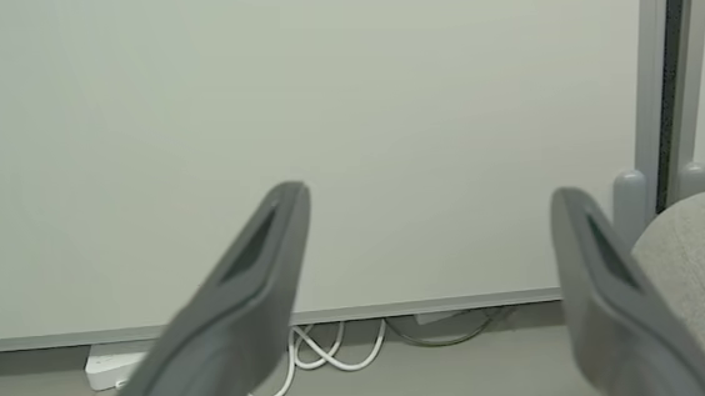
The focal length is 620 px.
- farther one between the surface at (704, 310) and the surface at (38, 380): the surface at (38, 380)
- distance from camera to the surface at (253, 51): 69 cm
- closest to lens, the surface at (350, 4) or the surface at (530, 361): the surface at (350, 4)
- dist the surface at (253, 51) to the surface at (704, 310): 52 cm
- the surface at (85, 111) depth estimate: 74 cm
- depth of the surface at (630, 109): 67 cm
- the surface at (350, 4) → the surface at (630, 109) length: 34 cm
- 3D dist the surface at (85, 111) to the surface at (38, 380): 45 cm
